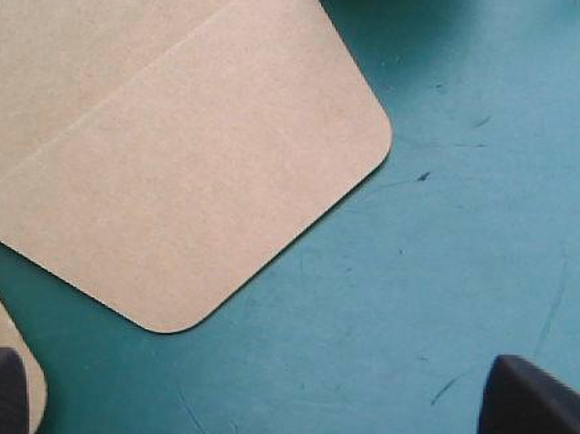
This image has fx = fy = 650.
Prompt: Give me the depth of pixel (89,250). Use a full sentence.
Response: In this image, the depth of pixel (89,250) is roughly 24.0 cm.

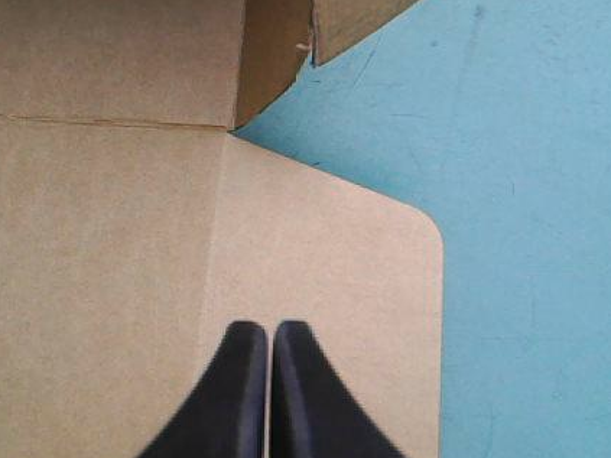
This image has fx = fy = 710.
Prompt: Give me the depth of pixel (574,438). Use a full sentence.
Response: In this image, the depth of pixel (574,438) is roughly 32.1 cm.

